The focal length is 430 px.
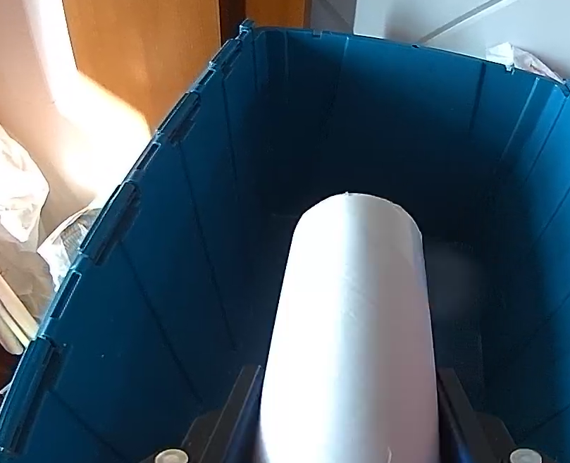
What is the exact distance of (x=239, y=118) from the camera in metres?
0.433

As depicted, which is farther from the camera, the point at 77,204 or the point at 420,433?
the point at 77,204

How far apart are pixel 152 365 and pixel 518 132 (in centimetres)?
47.3

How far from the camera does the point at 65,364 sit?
0.646 feet

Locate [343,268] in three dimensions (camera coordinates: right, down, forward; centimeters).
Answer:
(1.6, 1.0, 11.8)

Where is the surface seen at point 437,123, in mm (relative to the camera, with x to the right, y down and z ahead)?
(181, -134, 495)

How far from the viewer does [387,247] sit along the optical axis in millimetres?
124

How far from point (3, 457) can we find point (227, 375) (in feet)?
1.055

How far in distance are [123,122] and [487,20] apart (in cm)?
66.7

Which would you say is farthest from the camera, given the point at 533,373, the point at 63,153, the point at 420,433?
the point at 63,153

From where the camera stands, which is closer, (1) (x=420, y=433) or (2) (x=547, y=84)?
(1) (x=420, y=433)

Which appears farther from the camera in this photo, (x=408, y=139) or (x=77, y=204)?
(x=77, y=204)

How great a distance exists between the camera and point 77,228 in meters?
1.084

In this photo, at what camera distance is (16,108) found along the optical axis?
0.937m

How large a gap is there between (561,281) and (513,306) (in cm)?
10.3

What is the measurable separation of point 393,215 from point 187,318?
0.256 metres

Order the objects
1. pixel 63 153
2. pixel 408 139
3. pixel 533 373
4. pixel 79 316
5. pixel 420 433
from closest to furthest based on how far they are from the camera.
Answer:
pixel 420 433, pixel 79 316, pixel 533 373, pixel 408 139, pixel 63 153

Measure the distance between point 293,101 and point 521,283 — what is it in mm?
345

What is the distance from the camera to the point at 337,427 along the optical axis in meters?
0.082

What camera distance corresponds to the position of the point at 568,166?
1.227 feet

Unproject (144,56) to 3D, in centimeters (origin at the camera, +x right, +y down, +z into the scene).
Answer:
(-22.9, -28.0, 63.3)

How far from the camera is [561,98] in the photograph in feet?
1.329

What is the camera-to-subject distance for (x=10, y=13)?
0.752 meters
